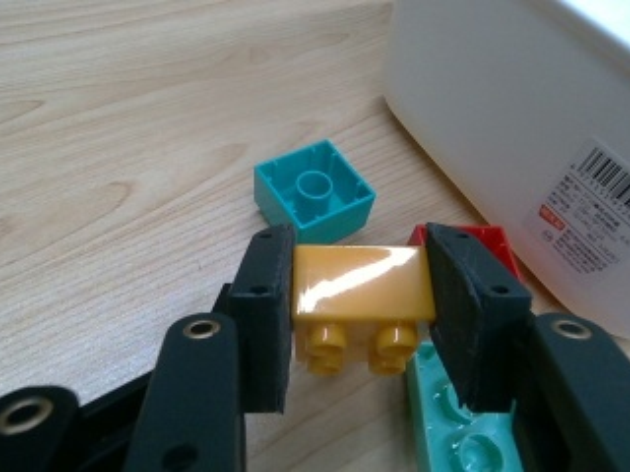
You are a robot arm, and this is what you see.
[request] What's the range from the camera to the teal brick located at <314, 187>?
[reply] It's roughly 15.6 centimetres from the lens.
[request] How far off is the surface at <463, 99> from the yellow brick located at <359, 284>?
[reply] 9.4 centimetres
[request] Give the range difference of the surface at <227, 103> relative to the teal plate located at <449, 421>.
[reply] The surface at <227, 103> is 7.9 centimetres farther back.
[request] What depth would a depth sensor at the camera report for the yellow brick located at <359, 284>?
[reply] The camera is 9.2 centimetres from the yellow brick located at <359, 284>.
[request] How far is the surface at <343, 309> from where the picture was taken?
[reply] Roughly 8.8 centimetres from the viewpoint.
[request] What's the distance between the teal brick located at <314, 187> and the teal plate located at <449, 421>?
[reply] I get 8.8 centimetres.
